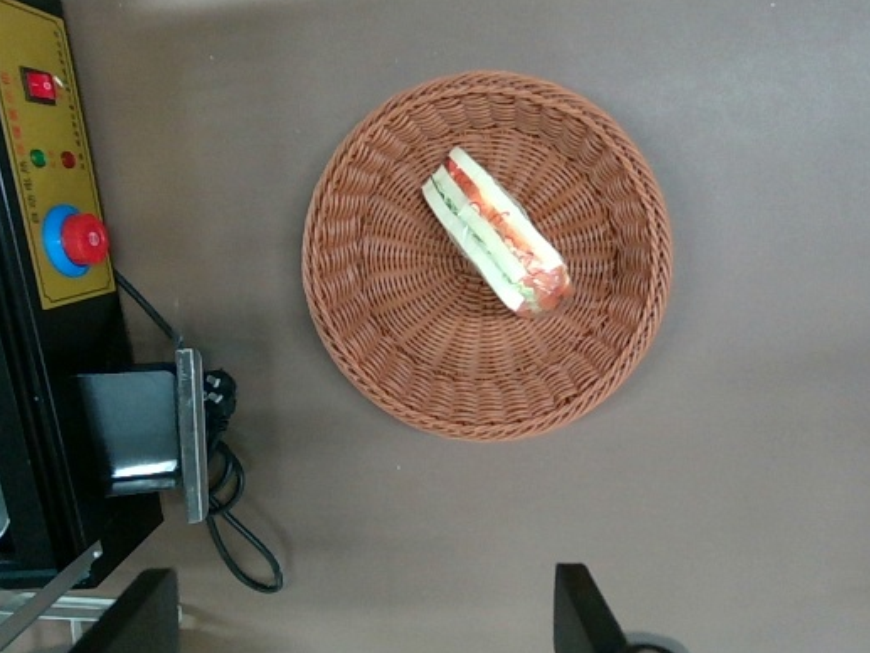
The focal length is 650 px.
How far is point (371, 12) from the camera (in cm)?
53.7
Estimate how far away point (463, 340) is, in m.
0.571
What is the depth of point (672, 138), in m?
0.540
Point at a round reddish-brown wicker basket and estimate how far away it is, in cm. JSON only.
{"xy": [411, 325], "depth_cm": 57.1}
